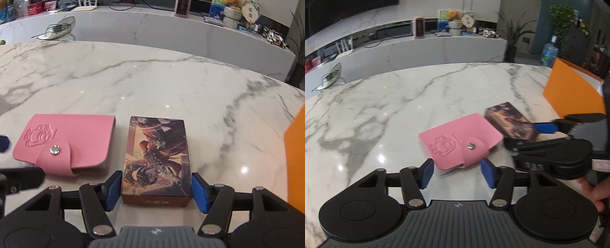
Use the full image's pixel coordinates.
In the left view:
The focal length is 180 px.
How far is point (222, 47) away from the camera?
4.086ft

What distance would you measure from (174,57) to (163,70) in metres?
0.068

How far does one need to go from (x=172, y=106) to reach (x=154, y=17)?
1192 millimetres

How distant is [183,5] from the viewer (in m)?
1.095

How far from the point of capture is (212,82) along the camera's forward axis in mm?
312

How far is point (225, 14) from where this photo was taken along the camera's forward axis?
117.5 cm

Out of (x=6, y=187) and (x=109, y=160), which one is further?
(x=109, y=160)

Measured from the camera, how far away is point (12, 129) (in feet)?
0.630

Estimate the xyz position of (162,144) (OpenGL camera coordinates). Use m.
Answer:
(0.008, -0.016, -0.149)

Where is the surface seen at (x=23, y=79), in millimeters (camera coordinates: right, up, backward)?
(-238, 85, -277)

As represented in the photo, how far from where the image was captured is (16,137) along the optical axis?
184 mm

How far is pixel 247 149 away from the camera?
0.677 feet

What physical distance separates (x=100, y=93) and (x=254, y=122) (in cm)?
22.8

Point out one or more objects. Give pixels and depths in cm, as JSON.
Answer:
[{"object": "dark illustrated card box", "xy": [156, 161], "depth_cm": 13.7}, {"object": "long white counter", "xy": [161, 25], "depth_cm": 121.6}]

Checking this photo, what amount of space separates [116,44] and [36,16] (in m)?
1.510

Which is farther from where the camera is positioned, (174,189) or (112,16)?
(112,16)

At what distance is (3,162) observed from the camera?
0.157 metres

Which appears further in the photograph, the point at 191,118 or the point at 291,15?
the point at 291,15
